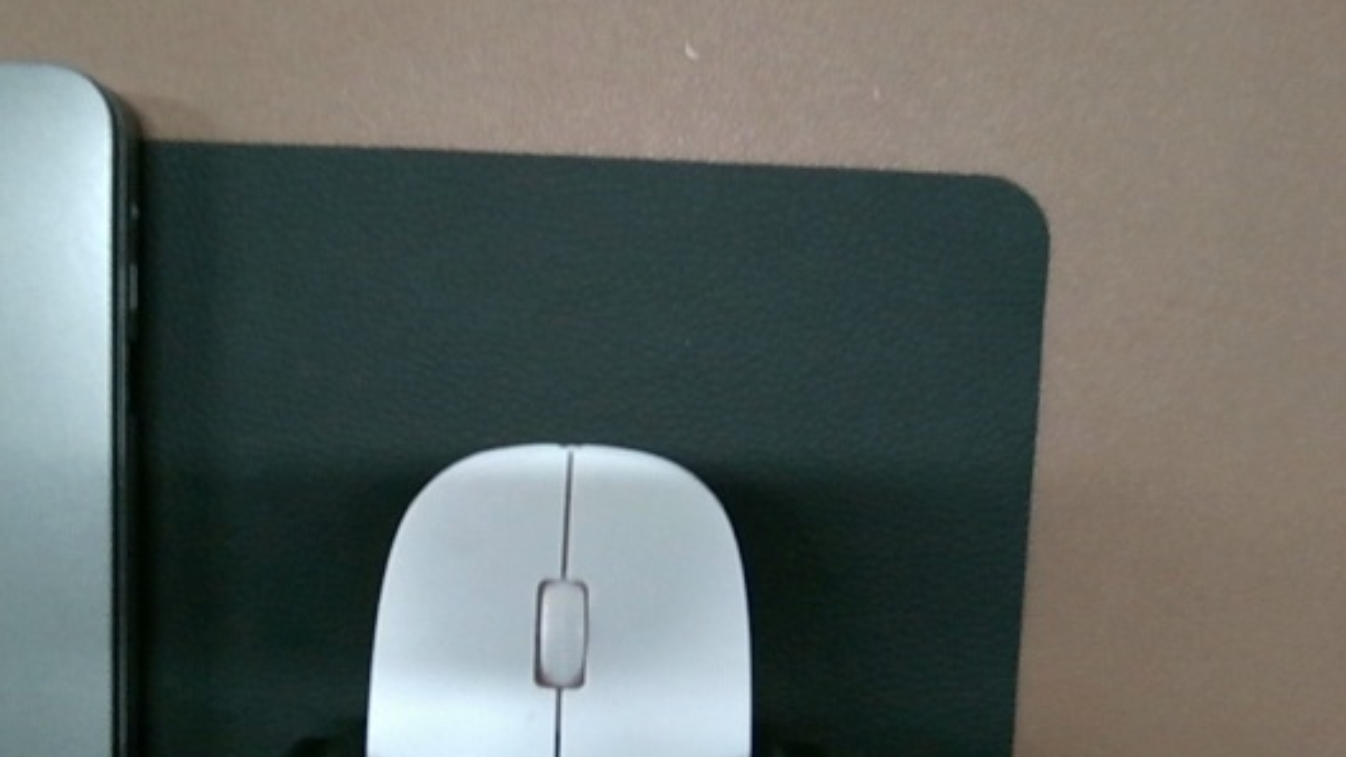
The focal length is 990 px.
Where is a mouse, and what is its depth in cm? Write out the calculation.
Location: (557, 745)
Endpoints: (365, 725), (750, 732)
Size in pixels = sqrt((750 - 365)^2 + (732 - 725)^2) = 385 px
Actual size: about 5.7 cm
Distance from the camera = focal length * actual size / size in pixels = 990 * 5.7 / 385 = 14.7 cm
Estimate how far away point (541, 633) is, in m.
0.15
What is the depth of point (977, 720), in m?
0.17
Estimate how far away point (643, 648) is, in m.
0.15
